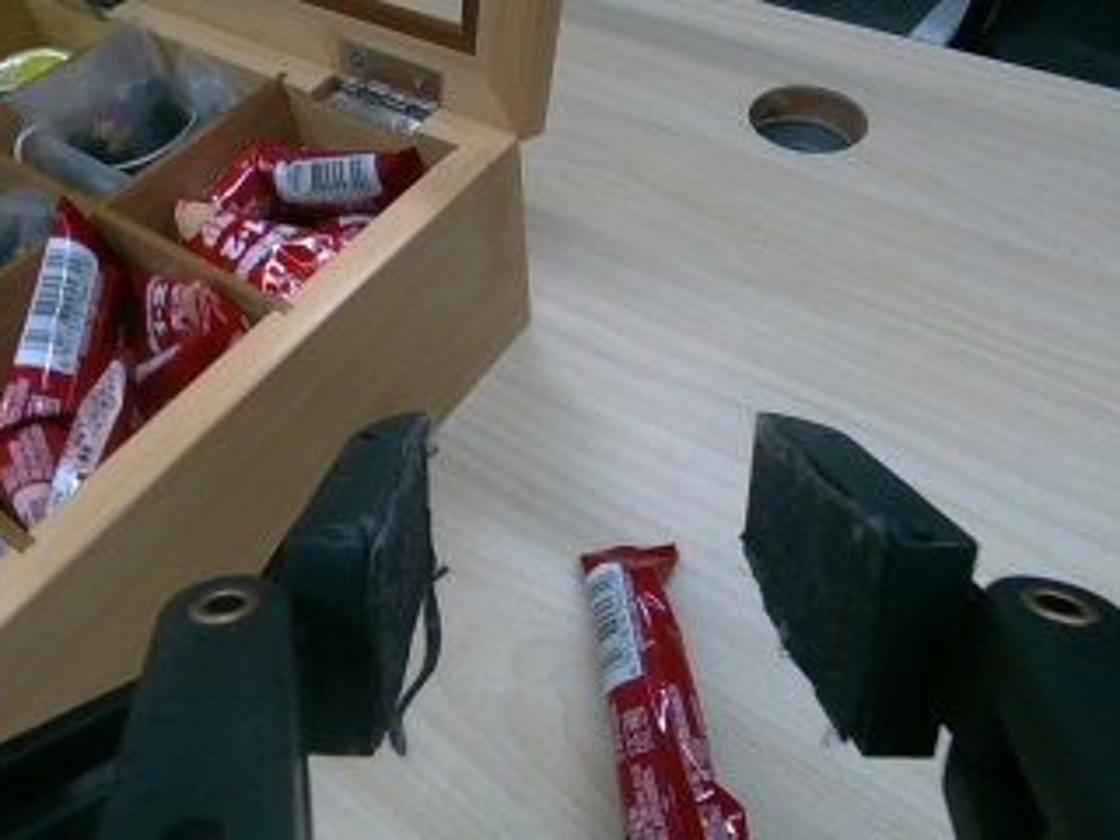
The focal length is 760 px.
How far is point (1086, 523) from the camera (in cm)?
21.3
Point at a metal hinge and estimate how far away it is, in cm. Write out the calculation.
Position in the image: (386, 89)
Endpoints: (374, 123), (395, 60)
Span in pixels = sqrt((395 - 374)^2 + (123 - 60)^2) = 66 px
Real span ≈ 2.0 cm
Distance from the camera = focal length * real span / span in pixels = 760 * 2.0 / 66 = 23.0 cm
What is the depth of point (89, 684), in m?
0.157
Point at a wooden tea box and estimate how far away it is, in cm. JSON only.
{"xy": [379, 344], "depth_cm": 19.5}
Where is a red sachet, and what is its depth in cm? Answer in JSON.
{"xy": [677, 803], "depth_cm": 15.7}
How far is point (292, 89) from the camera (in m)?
0.227
